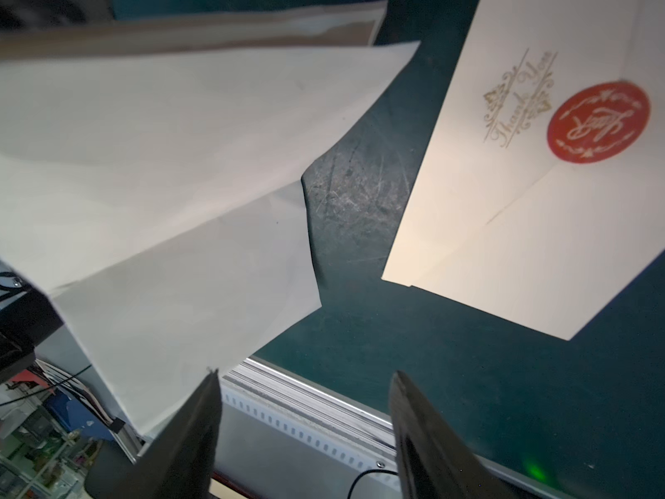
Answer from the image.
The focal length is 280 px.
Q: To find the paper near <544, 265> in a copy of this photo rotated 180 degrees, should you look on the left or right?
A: left
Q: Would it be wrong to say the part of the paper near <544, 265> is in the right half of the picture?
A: no
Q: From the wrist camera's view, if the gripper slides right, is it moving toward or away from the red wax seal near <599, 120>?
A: toward
